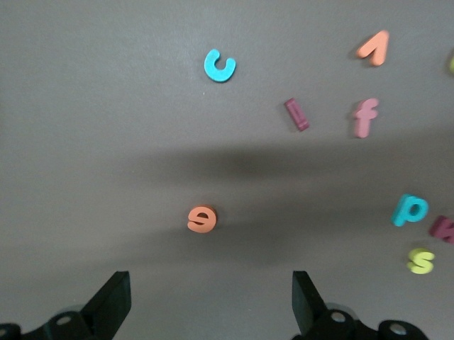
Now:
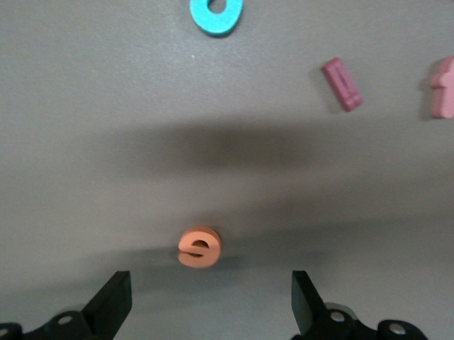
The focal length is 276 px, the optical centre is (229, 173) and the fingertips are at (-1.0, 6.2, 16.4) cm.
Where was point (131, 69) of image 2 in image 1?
[164, 99]
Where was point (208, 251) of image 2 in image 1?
[207, 220]
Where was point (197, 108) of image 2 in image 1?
[205, 126]
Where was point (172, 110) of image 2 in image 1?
[189, 126]
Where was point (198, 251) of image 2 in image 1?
[201, 221]
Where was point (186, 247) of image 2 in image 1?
[193, 217]
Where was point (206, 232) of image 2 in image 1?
[207, 207]
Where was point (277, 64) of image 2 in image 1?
[257, 100]
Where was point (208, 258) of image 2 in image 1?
[207, 226]
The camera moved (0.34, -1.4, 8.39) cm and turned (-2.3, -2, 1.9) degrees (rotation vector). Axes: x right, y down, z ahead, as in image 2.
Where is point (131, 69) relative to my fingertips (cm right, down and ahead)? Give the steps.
In image 1: (164, 99)
Lens distortion: small
Without the rotation = (164, 99) rotated by (2.3, 2, -1.9) degrees = (171, 90)
Disparity in x = 171 - 131 = 40 px
Pixels from centre = 171 - 229 = -58 px
Depth = (focal length * move right - pixels from centre * move ahead) / disparity = (276 * 0.34 - (-58) * 8.39) / 40 = (93.84 - (-486.62)) / 40 = 580.46 / 40 = 14.5 cm
Right of the camera = (x - centre x) * depth / focal length = (131 - 229) * 14.5 / 276 = -5.1 cm
Down from the camera = (y - centre y) * depth / focal length = (69 - 173) * 14.5 / 276 = -5.5 cm
From the fingertips = (right, down, depth) - fingertips = (-5.1, -5.5, 14.5) - (-1.0, 6.2, 16.4) = (-4.1, -11.7, -1.9) cm
If I closed now, would that point be between the fingertips? no
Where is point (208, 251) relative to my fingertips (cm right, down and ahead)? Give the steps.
In image 1: (207, 220)
Lens distortion: small
Without the rotation = (207, 220) rotated by (2.3, 2, -1.9) degrees = (218, 209)
Disparity in y = 209 - 251 = -42 px
Pixels from centre = 209 - 173 = 36 px
Depth = (focal length * move down - pixels from centre * move ahead) / disparity = (276 * (-1.4) - 36 * 8.39) / (-42) = (-386.4 - 302.04) / (-42) = -688.44 / (-42) = 16.4 cm
Right of the camera = (x - centre x) * depth / focal length = (208 - 229) * 16.4 / 276 = -1.2 cm
Down from the camera = (y - centre y) * depth / focal length = (251 - 173) * 16.4 / 276 = 4.6 cm
From the fingertips = (right, down, depth) - fingertips = (-1.2, 4.6, 16.4) - (-1.0, 6.2, 16.4) = (-0.2, -1.6, 0.0) cm
If I closed now, would that point be between the fingertips? maybe
